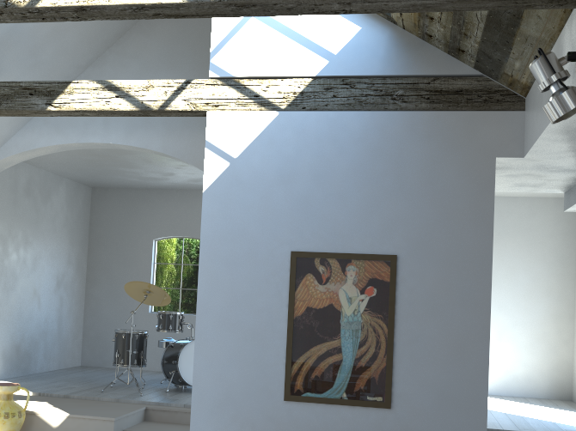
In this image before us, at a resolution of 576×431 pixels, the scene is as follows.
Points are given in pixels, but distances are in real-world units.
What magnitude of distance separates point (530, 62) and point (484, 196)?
3.20 feet

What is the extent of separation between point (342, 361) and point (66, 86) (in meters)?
2.93

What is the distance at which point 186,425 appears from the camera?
26.9 ft

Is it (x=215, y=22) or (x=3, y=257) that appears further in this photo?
(x=3, y=257)

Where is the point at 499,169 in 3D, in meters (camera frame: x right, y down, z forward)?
(1.54, -0.33, 5.66)

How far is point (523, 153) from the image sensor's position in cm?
520

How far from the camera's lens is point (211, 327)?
541cm

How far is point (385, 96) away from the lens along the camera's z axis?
542cm

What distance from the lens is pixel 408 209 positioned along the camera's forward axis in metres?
5.28

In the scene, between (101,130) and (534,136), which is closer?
(534,136)

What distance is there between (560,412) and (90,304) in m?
7.27

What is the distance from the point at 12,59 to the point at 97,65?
1012 mm

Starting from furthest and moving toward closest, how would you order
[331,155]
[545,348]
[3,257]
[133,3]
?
1. [545,348]
2. [3,257]
3. [331,155]
4. [133,3]

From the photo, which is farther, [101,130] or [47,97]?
[101,130]

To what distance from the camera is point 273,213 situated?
17.8 feet

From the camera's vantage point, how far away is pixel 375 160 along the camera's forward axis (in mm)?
5359

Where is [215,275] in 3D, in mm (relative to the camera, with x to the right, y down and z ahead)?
(-522, 429, 5442)

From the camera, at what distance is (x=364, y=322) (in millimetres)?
5232

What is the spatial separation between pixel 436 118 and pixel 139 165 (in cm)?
570

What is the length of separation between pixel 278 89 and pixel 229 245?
1.18 metres

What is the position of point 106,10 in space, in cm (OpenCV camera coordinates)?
(-88, -100, 374)

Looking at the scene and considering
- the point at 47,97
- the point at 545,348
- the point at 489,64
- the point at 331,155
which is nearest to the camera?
the point at 489,64

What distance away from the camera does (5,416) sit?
7238mm
